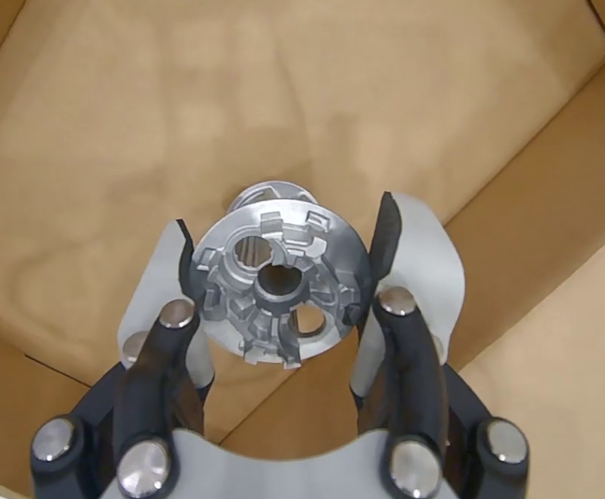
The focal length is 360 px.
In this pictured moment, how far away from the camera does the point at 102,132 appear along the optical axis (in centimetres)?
15.0

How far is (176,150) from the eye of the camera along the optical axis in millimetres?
158

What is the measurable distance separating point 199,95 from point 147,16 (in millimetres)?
36

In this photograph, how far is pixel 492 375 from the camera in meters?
0.143

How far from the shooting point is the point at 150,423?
67 millimetres

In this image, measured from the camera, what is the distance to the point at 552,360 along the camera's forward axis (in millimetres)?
141

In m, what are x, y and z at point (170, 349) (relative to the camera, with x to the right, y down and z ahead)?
(-0.029, 0.022, 0.081)

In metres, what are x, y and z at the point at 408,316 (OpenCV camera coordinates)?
(0.024, 0.016, 0.085)

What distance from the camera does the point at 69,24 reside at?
125 mm

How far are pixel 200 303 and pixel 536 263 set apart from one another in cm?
12.8

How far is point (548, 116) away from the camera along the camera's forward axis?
0.166 meters

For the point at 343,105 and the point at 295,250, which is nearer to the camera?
the point at 295,250

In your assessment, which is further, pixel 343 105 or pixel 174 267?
pixel 343 105

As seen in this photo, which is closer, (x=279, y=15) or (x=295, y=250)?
(x=295, y=250)

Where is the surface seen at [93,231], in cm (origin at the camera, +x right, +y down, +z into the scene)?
(-10.1, -0.7, 17.2)

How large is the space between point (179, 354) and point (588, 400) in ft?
0.525

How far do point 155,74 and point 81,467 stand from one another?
0.134m

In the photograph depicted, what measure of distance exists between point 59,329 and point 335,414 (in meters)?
0.147

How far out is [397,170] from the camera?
170mm

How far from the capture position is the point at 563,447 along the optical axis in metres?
0.158

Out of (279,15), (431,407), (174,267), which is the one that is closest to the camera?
(431,407)

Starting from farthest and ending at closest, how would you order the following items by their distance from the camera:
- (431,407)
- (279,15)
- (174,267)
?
(279,15)
(174,267)
(431,407)

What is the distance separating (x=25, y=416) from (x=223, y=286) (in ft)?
0.457
